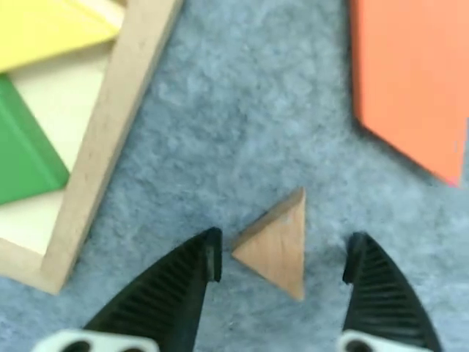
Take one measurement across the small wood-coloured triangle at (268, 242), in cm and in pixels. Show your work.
Physical size ≈ 2.5 cm
Edge pixels: (233, 242), (304, 243)
Size in the image = √((304 − 233)² + (243 − 242)²) = 71 px
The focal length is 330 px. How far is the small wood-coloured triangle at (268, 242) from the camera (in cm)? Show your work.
Distance from the camera = focal length × physical size ÷ size in the image = 330 × 2.5 ÷ 71 = 11.6 cm
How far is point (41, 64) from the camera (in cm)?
8.9
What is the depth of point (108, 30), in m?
0.078
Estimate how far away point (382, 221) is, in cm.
11.0
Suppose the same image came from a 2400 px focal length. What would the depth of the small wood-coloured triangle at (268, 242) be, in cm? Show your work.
Distance from the camera = focal length × physical size ÷ size in the image = 2400 × 2.5 ÷ 71 = 84.5 cm
